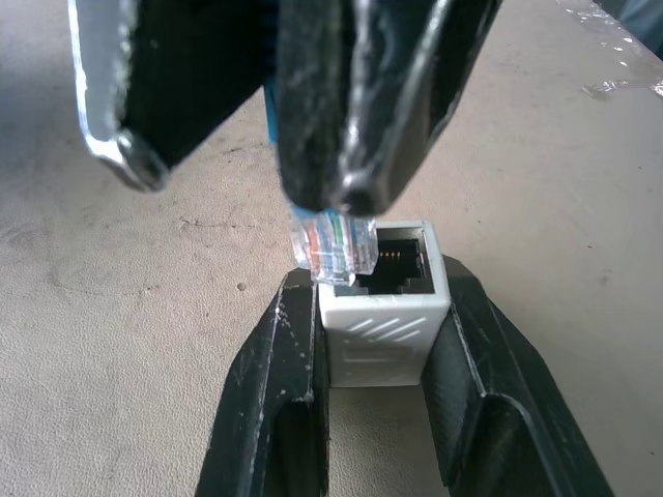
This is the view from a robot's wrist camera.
(1) Along the viewing direction, how far away is the white coupler @ [382, 305]? [inches]
Solution: 2.7 in
(2) Say the depth of point [342, 361]. [inches]
Solution: 3.3 in
(3) Measure point [257, 178] to the white coupler @ [382, 305], straight line. [inches]
Solution: 2.9 in
(4) If you measured from the camera, would point [257, 178] or point [599, 368] be closer?
Solution: Point [599, 368]
(5) Point [101, 318] — depth? [inches]
Solution: 3.8 in
